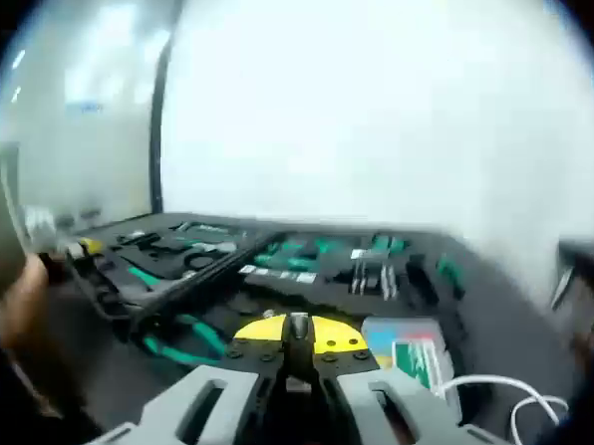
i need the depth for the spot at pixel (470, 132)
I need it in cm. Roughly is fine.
44cm or so.
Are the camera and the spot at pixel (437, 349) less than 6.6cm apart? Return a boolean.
False
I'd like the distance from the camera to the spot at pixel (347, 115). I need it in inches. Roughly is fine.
It's 23in away.
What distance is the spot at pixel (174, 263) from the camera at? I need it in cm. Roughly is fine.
Estimated at 27cm.
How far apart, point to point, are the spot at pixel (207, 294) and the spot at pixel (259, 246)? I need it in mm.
roughly 152mm
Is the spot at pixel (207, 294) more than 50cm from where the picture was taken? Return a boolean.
False
